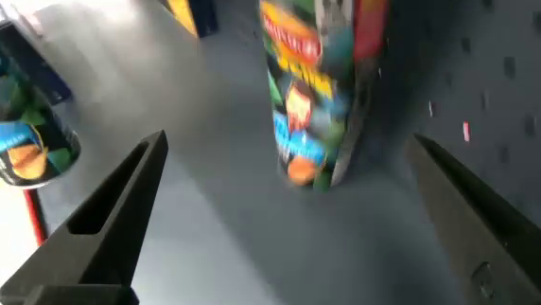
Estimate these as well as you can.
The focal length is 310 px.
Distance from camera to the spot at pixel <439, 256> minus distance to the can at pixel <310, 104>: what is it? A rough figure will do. around 49mm
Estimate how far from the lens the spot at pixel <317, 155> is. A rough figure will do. around 256mm
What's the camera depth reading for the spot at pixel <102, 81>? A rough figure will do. around 436mm
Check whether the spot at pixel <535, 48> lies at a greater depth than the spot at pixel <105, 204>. yes
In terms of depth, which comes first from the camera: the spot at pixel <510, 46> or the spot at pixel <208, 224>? the spot at pixel <510, 46>
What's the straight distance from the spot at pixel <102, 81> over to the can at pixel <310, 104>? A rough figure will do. around 355mm
